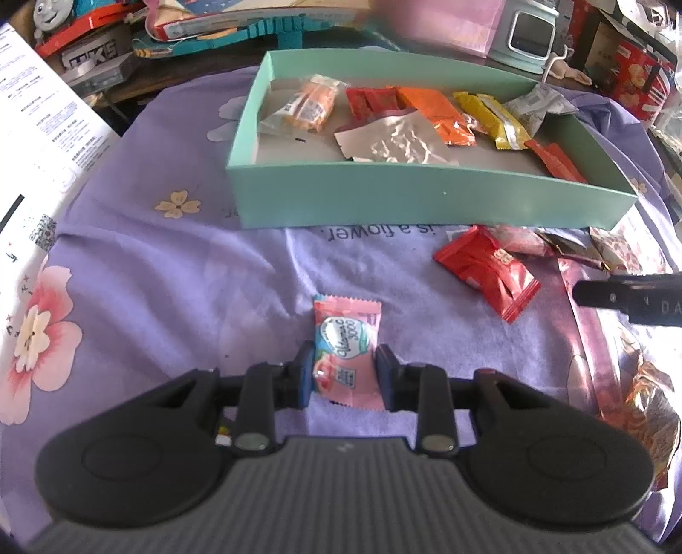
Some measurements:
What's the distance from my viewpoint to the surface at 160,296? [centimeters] 18.7 centimeters.
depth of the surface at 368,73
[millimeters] 333 millimeters.
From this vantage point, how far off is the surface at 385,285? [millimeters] 205 millimeters.
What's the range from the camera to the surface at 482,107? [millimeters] 315 millimeters.
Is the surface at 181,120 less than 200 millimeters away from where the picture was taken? No.
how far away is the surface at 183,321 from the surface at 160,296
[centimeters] 2.7 centimeters.
